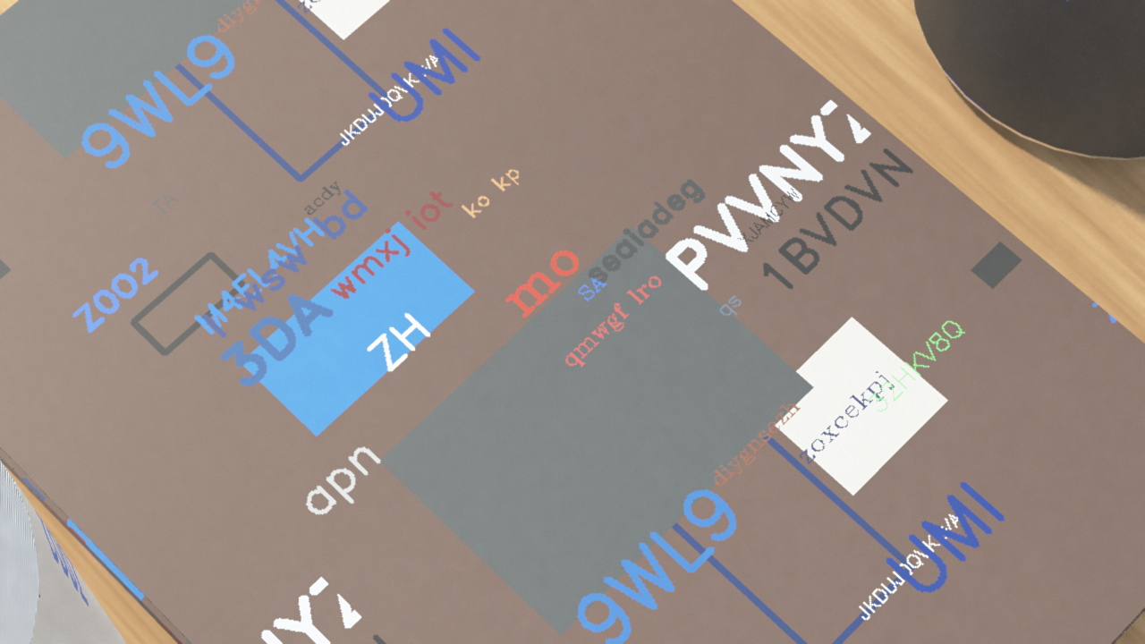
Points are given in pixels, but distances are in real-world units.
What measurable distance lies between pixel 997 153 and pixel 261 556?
0.505 feet

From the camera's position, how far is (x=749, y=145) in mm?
437

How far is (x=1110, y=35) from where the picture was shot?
401mm

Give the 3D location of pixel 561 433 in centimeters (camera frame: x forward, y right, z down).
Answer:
(41.5, -0.2, 1.9)

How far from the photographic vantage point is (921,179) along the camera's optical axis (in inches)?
17.06

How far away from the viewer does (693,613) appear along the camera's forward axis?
40.3 cm

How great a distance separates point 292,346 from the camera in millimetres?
422

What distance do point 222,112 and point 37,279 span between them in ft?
0.15

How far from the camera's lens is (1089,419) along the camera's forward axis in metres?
0.41

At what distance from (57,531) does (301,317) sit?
5.6 cm

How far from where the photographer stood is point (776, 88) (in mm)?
441

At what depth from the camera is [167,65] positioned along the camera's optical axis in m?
0.45

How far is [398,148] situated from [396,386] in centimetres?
4.7

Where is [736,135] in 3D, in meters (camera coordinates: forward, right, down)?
(0.437, 0.030, -0.034)

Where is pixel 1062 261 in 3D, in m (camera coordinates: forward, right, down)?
(0.437, 0.089, -0.011)

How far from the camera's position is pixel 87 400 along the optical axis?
1.375 ft

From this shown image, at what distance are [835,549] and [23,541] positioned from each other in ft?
0.53
